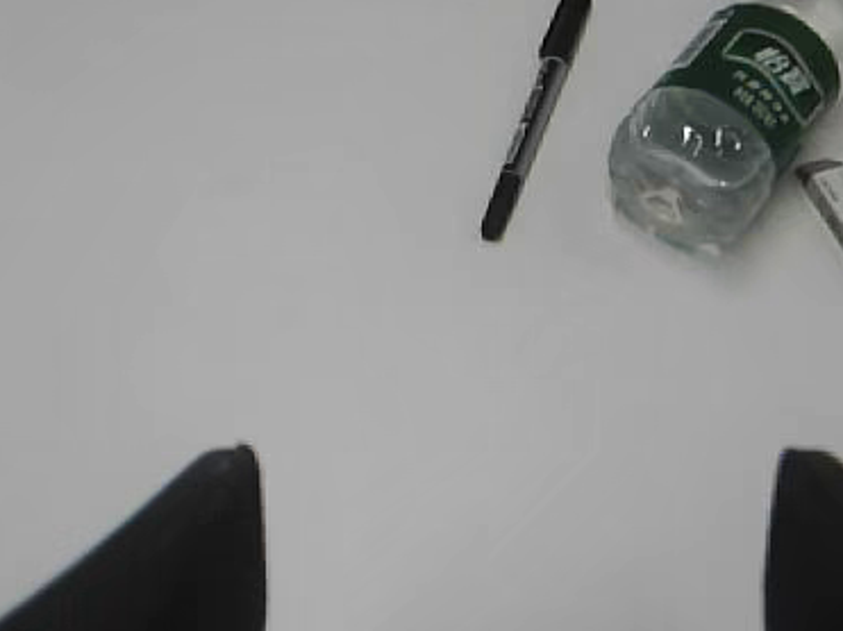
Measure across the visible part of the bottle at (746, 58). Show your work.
Actual span ≈ 5.3 cm
Endpoints: (705, 26), (818, 114)
Span in pixels = sqrt((818 - 705)^2 + (114 - 26)^2) = 143 px
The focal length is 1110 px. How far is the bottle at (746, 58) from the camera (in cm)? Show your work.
Depth = focal length * actual span / span in pixels = 1110 * 5.3 / 143 = 41.1 cm
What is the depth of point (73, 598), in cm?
8.7
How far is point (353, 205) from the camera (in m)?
0.43
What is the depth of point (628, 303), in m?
0.41
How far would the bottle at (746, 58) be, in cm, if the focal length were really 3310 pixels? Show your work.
Depth = focal length * actual span / span in pixels = 3310 * 5.3 / 143 = 122.7 cm
